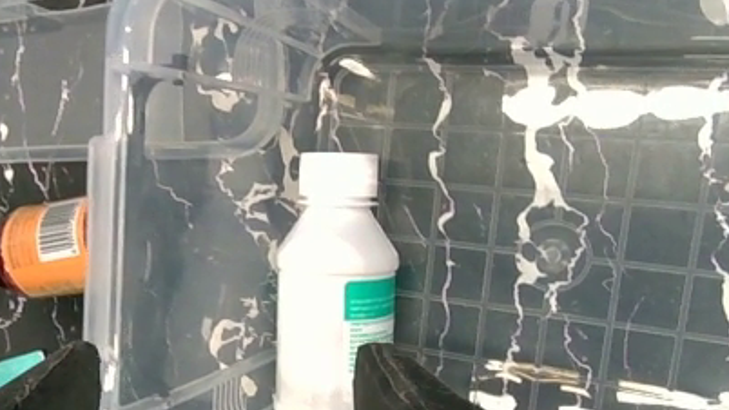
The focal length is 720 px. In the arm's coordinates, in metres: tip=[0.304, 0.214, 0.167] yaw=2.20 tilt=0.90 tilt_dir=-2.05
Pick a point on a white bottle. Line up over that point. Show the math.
White bottle: pixel (338, 258)
Going straight down, the gripper lands at: (423, 284)
Offset right in the picture ≈ -0.018 m
Offset up in the picture ≈ 0.012 m
Picture right, in the arm's axes = (cos(yaw), sin(yaw)) = (cos(2.20), sin(2.20)) = (-0.589, 0.808)
Picture up, in the arm's axes = (-sin(yaw), cos(yaw)) = (-0.808, -0.589)
Move = offset right * picture right + offset up * picture up = -0.018 * (-0.589, 0.808) + 0.012 * (-0.808, -0.589) = (0.001, -0.022) m
New position = tip + move = (0.304, 0.214) + (0.001, -0.022) = (0.305, 0.192) m
Distance to move = sqrt(0.001^2 + (-0.022)^2) = 0.022 m
Lined up before the move (within 0.02 m)? 0.022 >= 0.02, so no
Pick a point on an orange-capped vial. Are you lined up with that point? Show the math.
Orange-capped vial: pixel (35, 254)
Going straight down, the gripper lands at: (423, 284)
Offset right in the picture ≈ -0.158 m
Offset up in the picture ≈ 0.009 m
Picture right, in the arm's axes = (cos(yaw), sin(yaw)) = (cos(2.20), sin(2.20)) = (-0.589, 0.808)
Picture up, in the arm's axes = (-sin(yaw), cos(yaw)) = (-0.808, -0.589)
Move = offset right * picture right + offset up * picture up = -0.158 * (-0.589, 0.808) + 0.009 * (-0.808, -0.589) = (0.086, -0.133) m
New position = tip + move = (0.304, 0.214) + (0.086, -0.133) = (0.390, 0.081) m
Distance to move = sqrt(0.086^2 + (-0.133)^2) = 0.158 m
Lined up (within 0.02 m)? 0.158 >= 0.02, so no
